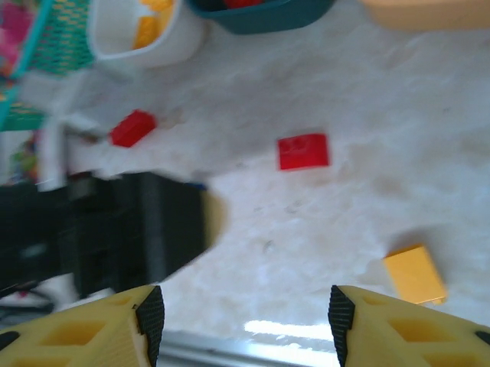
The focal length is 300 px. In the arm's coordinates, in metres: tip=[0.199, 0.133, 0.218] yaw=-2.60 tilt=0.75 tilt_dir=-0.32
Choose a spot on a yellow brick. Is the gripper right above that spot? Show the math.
Yellow brick: pixel (413, 274)
Spot straight below the gripper: (364, 242)
Gap right in the image: about 0.040 m
Gap up in the image: about -0.019 m
Image right, in the arm's axes = (cos(yaw), sin(yaw)) = (cos(-2.60), sin(-2.60)) = (-0.857, -0.516)
Image up, in the arm's axes = (-sin(yaw), cos(yaw)) = (0.516, -0.857)
Move = gap right * image right + gap up * image up = 0.040 * (-0.857, -0.516) + (-0.019) * (0.516, -0.857) = (-0.044, -0.004) m
New position = tip + move = (0.199, 0.133) + (-0.044, -0.004) = (0.155, 0.129) m
Length of the move = sqrt((-0.044)^2 + (-0.004)^2) = 0.044 m
Lined up (within 0.02 m)? 0.044 >= 0.02, so no
